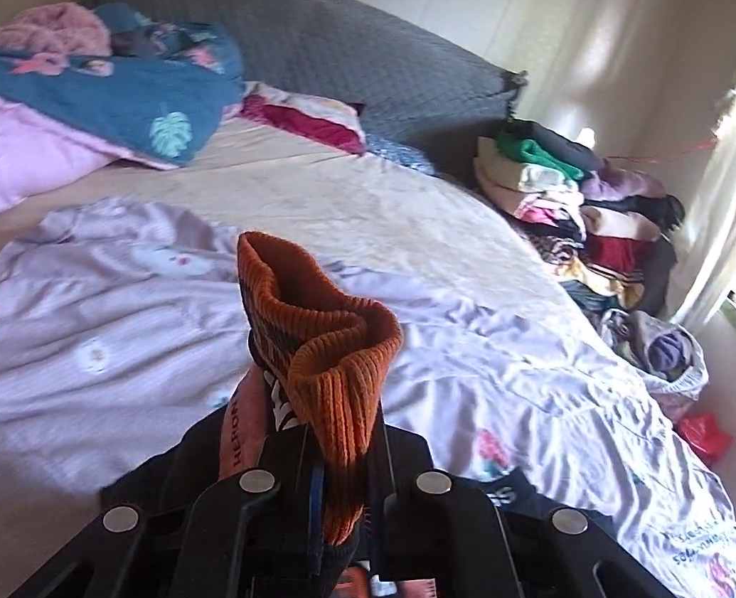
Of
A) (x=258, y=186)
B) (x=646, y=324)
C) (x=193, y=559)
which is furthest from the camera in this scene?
(x=646, y=324)

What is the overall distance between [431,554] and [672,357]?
6.002ft

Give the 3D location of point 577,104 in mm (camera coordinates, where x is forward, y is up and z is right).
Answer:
(2163, 1116, 1236)

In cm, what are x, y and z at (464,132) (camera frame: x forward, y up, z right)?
(192.1, 77.6, 45.7)

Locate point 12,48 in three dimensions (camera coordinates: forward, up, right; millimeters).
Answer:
(497, 458, -639)

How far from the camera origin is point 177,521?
0.232 ft

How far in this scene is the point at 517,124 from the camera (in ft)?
5.827

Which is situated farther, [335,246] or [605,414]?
[335,246]

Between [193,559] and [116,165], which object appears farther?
[116,165]

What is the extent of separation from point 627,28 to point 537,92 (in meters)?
0.818

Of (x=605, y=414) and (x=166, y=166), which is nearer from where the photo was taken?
(x=605, y=414)

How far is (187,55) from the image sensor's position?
107.4 cm

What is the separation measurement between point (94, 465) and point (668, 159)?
2.594 metres

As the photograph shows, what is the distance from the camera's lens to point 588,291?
5.601 feet

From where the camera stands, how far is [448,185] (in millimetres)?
1738

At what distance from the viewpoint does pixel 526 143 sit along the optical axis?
1.626 meters

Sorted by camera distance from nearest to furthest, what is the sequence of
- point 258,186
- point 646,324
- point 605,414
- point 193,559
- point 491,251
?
point 193,559, point 605,414, point 258,186, point 491,251, point 646,324

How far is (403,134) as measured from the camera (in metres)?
1.877

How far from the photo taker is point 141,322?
0.397m

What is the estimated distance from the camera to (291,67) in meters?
1.669

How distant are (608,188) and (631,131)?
1014 millimetres

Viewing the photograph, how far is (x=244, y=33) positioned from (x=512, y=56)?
1.368 metres

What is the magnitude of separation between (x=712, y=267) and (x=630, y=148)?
3.799 feet
